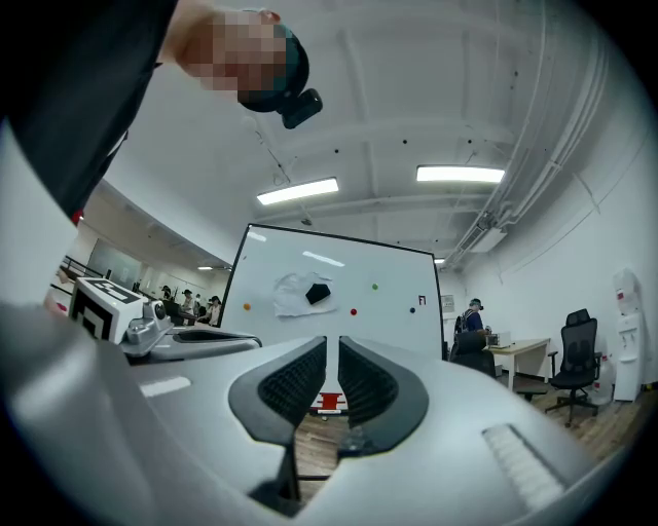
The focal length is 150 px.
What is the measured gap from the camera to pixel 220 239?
335.4 cm

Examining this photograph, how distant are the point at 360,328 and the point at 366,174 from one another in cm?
262.4

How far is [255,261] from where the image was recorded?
0.753 m

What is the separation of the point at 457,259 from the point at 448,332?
2.115 metres

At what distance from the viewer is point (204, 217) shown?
2740 millimetres

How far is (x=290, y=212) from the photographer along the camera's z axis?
3309 millimetres

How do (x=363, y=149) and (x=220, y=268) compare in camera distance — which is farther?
(x=220, y=268)

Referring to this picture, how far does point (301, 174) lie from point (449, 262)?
15.410ft

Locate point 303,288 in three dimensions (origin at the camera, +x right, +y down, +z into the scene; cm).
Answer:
(-13.3, 13.3, 73.3)

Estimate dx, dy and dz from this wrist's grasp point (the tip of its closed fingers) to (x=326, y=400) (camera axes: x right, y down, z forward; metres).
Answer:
(-0.016, 0.580, 0.456)

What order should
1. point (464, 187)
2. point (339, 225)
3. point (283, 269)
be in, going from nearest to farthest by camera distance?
point (283, 269) < point (464, 187) < point (339, 225)

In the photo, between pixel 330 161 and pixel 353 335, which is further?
pixel 330 161

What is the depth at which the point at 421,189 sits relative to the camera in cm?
255.1

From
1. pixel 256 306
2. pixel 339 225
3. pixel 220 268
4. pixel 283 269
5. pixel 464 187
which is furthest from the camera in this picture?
pixel 220 268

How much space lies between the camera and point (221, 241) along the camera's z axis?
3.405 meters

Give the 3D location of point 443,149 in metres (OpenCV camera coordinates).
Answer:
(1.747, -1.734, 1.794)

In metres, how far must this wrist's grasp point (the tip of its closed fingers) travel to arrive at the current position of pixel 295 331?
0.627

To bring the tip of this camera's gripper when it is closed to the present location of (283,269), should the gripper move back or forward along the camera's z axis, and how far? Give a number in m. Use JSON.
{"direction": "forward", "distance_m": 0.653}

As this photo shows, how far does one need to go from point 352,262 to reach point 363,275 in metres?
0.094

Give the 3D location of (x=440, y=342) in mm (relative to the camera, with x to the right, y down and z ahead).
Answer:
(622, 470, 719)

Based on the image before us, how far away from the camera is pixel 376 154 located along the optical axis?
2141 millimetres

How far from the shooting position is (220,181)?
2466mm

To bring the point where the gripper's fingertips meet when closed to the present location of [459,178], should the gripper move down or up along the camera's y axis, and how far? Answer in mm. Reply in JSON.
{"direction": "up", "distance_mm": 1034}

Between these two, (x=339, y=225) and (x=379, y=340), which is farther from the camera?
(x=339, y=225)

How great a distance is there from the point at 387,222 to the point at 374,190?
894mm

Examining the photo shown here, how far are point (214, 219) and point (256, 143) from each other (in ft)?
7.032

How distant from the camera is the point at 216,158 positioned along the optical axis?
6.601 ft
